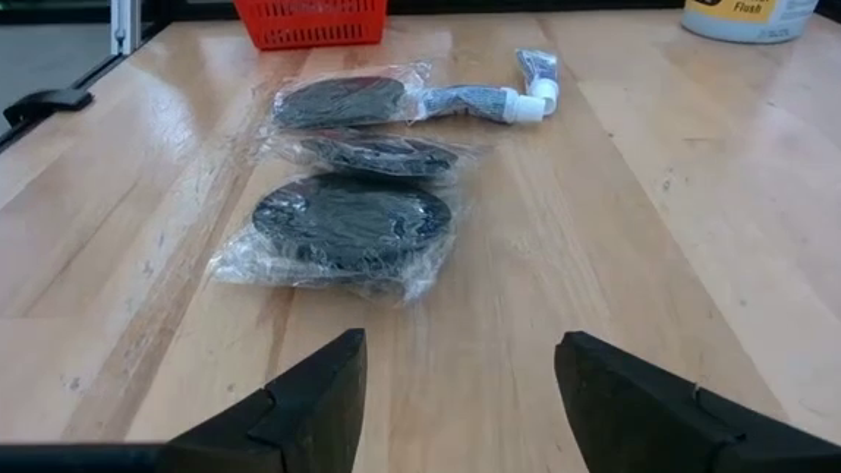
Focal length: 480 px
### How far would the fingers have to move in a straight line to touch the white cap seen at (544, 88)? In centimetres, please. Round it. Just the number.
29

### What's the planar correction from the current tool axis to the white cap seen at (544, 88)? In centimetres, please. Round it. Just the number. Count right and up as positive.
(8, 5)

